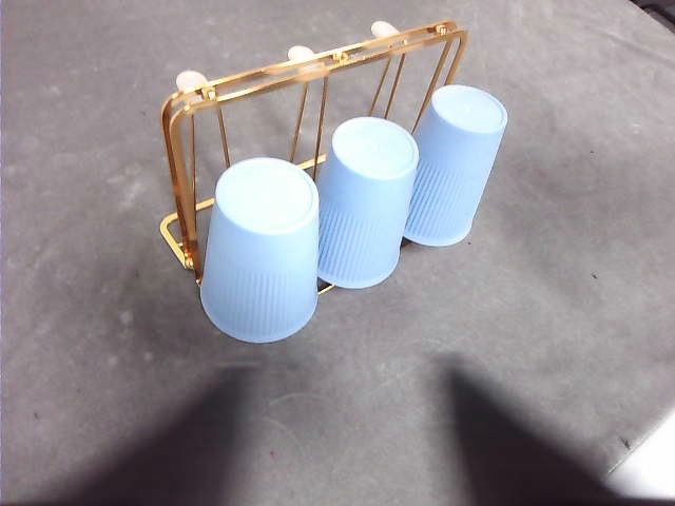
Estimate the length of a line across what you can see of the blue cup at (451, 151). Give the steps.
True size ≈ 12.6 cm
Endpoints: (421, 244), (473, 88)
Size in pixels = √((473 − 421)² + (244 − 88)²) = 164 px
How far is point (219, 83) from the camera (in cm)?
26.7
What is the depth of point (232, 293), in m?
0.282
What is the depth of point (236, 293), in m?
0.280
